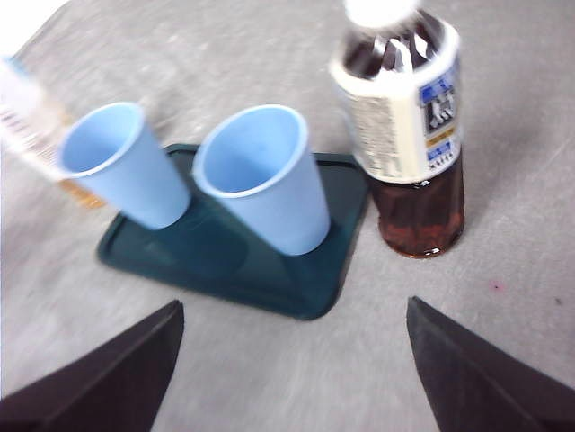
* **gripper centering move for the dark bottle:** Right 0.056 m, then up 0.039 m
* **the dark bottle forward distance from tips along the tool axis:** 0.108 m
